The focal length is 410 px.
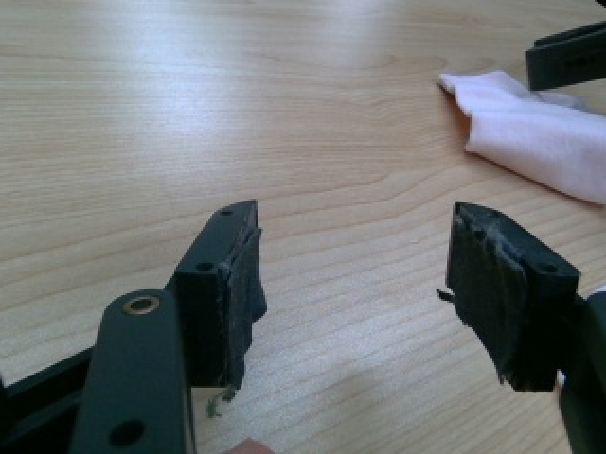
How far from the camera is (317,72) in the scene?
0.219m

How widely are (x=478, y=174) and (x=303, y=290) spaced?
4.60 inches

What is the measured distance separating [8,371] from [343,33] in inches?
9.60

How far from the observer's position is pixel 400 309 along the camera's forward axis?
0.449ft

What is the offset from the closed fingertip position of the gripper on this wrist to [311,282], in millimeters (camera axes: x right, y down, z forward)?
(-10, 16, 23)

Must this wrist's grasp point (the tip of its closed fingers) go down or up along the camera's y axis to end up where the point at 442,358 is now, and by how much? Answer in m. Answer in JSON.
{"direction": "down", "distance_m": 0.040}

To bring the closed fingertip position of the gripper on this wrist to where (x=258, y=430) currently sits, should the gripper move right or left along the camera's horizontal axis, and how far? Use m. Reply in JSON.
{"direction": "left", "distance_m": 0.024}

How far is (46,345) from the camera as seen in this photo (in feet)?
0.338

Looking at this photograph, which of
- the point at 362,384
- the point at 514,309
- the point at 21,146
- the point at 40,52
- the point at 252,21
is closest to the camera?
the point at 514,309

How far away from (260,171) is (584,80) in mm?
188

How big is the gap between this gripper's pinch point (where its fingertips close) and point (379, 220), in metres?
0.052

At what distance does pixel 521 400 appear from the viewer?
0.415ft

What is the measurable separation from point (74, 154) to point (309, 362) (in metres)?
0.106

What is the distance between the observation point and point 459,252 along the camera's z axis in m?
0.095

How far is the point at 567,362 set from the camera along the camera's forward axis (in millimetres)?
69

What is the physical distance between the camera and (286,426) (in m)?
0.105

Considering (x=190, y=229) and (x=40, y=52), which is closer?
(x=190, y=229)

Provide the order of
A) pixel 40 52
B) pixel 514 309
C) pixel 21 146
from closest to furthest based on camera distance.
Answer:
pixel 514 309
pixel 21 146
pixel 40 52

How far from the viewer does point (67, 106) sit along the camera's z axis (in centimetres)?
15.6

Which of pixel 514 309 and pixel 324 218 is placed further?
pixel 324 218

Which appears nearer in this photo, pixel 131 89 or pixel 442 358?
pixel 442 358

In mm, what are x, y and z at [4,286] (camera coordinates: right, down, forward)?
(-78, 16, 109)

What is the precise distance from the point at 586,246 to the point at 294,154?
0.140 meters

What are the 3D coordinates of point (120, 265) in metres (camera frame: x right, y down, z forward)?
(-0.053, 0.011, 0.121)

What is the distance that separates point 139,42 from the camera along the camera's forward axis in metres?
0.195

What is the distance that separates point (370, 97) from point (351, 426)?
0.541 feet

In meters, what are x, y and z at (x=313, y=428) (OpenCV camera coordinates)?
(0.003, 0.052, 0.106)
